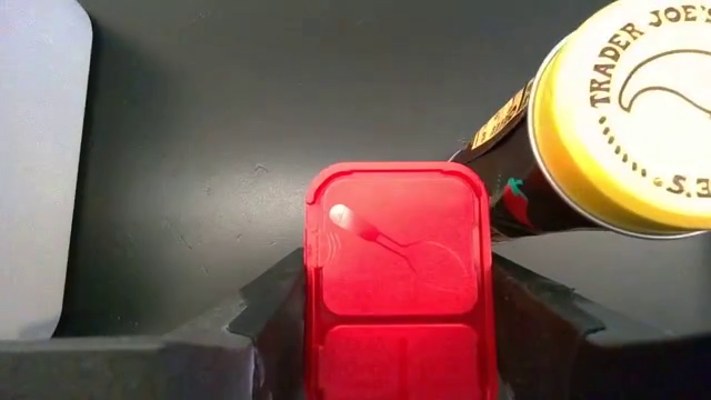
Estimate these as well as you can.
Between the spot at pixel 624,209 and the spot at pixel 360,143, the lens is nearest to the spot at pixel 624,209.
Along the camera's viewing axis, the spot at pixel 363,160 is 18 centimetres out.
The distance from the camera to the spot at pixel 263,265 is 17 centimetres.
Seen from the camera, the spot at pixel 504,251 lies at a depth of 17 centimetres.
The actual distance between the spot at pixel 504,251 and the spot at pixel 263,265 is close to 11 centimetres.
